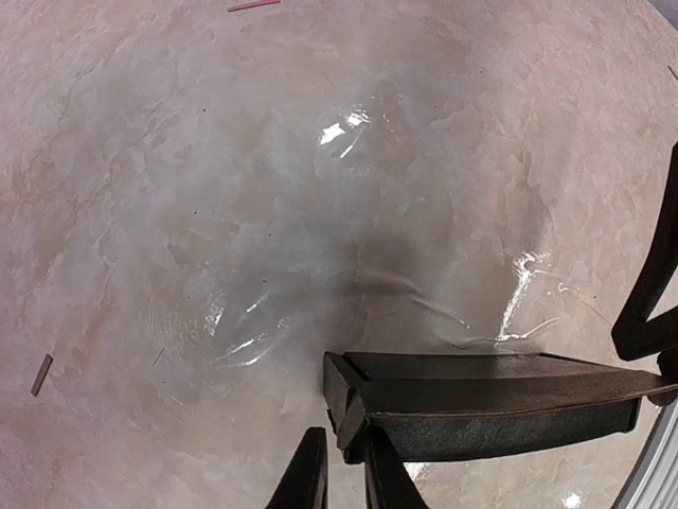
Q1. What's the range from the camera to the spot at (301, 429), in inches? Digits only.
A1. 7.0

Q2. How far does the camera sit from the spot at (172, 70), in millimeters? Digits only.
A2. 196

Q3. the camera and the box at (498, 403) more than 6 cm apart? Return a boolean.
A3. true

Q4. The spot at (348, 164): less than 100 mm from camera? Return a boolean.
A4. false

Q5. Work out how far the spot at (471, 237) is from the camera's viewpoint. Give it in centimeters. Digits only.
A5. 20.2

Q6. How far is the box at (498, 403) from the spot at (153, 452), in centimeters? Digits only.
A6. 17.6

